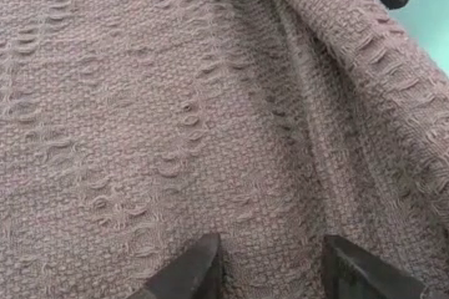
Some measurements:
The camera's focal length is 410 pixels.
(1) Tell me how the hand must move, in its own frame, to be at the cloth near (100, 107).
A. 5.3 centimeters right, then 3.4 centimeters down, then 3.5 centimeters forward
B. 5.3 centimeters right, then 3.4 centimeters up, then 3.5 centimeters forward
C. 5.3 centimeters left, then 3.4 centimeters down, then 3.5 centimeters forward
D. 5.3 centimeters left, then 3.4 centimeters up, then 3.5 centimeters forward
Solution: D
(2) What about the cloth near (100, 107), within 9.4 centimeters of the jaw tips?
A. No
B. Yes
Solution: B
